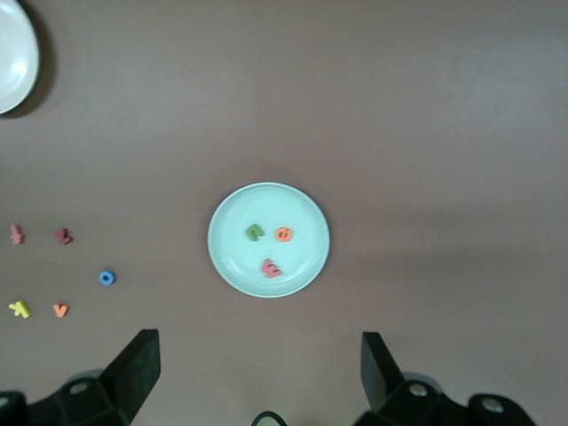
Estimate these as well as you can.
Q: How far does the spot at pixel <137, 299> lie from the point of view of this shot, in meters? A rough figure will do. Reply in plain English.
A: From the viewpoint of this photo, the spot at pixel <137, 299> is 0.63 m away.
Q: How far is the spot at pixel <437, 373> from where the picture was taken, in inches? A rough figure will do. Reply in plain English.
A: The spot at pixel <437, 373> appears at a camera distance of 25 in.
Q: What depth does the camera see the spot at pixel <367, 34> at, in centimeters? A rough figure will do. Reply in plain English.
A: Along the camera's viewing axis, the spot at pixel <367, 34> is 52 cm out.
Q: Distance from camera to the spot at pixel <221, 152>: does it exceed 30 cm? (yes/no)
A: yes
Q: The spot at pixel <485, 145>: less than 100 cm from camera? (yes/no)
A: yes
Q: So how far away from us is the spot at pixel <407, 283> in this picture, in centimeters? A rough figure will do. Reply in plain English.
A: Measured from the camera, the spot at pixel <407, 283> is 61 cm away.
